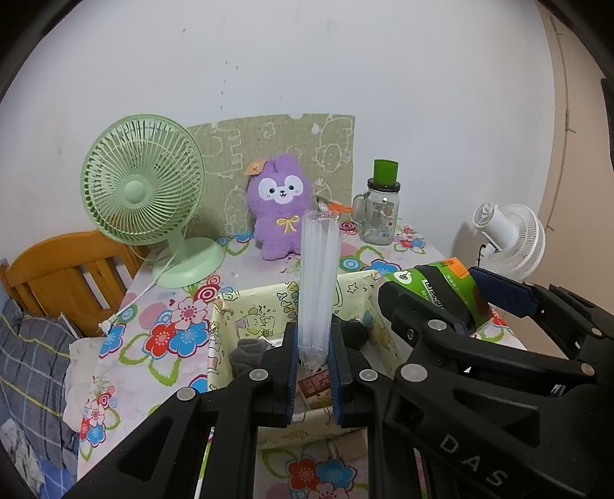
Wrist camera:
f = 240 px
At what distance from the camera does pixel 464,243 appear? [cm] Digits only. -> 79.1
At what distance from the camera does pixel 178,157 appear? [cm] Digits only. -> 27.2
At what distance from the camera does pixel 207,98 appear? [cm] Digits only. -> 37.6
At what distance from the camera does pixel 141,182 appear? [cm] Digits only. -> 25.4
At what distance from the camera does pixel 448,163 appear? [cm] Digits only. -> 58.5
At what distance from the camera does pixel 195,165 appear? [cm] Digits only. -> 30.0
